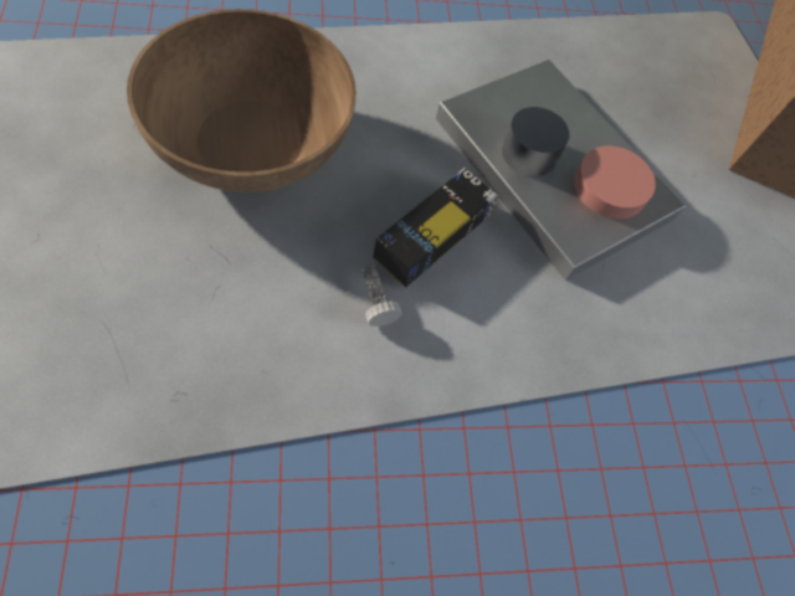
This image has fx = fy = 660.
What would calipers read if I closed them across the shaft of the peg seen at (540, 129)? Approx. 27 millimeters.
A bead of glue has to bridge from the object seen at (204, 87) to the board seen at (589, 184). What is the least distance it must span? Approx. 49 millimeters.
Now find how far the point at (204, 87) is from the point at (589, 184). Approx. 184 millimeters.
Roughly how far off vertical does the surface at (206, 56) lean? Approx. 32 deg.
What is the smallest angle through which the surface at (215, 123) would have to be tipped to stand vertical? Approx. 90 deg.
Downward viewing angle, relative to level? Approx. 62 deg.
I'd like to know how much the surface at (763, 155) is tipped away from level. Approx. 90 deg.
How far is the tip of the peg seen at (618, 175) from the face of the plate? Approx. 9 millimeters.
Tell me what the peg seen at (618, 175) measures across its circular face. Approx. 35 millimeters.
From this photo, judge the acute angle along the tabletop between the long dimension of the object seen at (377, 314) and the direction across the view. Approx. 73 deg.
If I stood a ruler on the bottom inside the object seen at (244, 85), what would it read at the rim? Approx. 34 millimeters.
